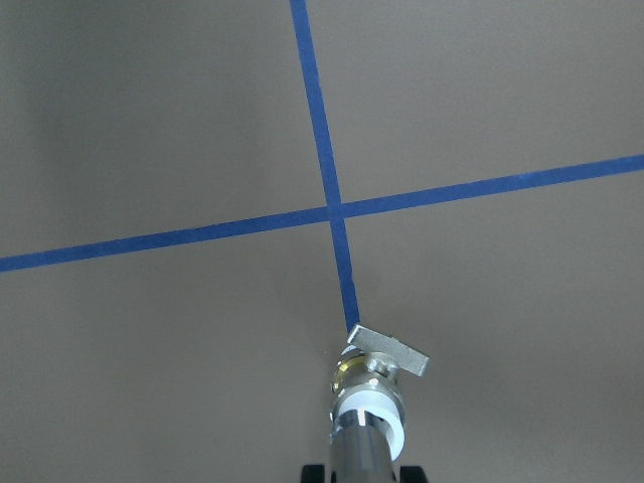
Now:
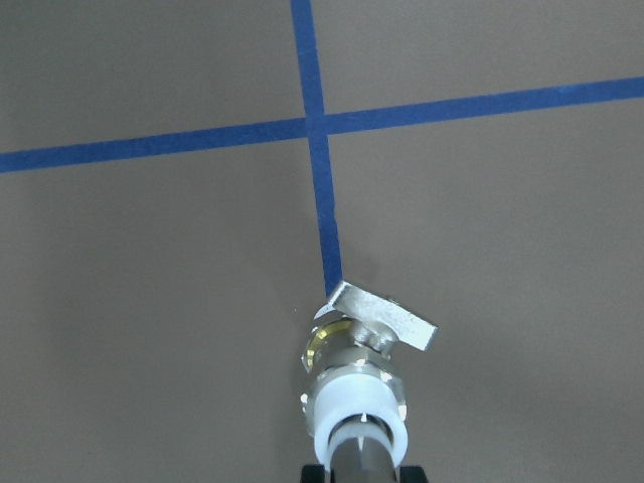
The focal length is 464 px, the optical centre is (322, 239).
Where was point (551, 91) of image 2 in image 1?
[513, 178]
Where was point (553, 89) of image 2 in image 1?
[515, 176]
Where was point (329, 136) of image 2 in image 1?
[345, 219]
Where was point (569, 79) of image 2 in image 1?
[526, 169]
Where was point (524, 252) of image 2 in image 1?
[502, 300]
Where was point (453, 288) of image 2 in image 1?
[447, 330]
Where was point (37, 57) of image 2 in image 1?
[127, 171]
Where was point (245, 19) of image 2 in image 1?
[279, 137]
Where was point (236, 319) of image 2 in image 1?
[280, 360]
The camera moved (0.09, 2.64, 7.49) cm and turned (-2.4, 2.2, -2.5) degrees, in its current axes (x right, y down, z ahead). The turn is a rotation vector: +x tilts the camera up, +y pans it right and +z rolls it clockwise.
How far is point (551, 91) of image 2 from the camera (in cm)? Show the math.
Match in image 1: (513, 178)
Lens distortion: small
With the camera's turn undone = (513, 178) rotated by (2.4, -2.2, 2.5) degrees = (496, 167)
Disparity in y = 167 − 91 = 76 px
Pixels from centre = 167 − 239 = -72 px
Depth = (focal length × move down − pixels from centre × move ahead) / disparity = (464 × 2.64 − (-72) × 7.49) / 76 = (1224.96 − (-539.28)) / 76 = 1764.24 / 76 = 23.2 cm
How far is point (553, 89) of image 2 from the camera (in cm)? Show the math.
Match in image 1: (515, 176)
Lens distortion: small
With the camera's turn undone = (515, 176) rotated by (2.4, -2.2, 2.5) degrees = (498, 165)
Disparity in y = 165 − 89 = 76 px
Pixels from centre = 165 − 239 = -74 px
Depth = (focal length × move down − pixels from centre × move ahead) / disparity = (464 × 2.64 − (-74) × 7.49) / 76 = (1224.96 − (-554.26)) / 76 = 1779.22 / 76 = 23.4 cm
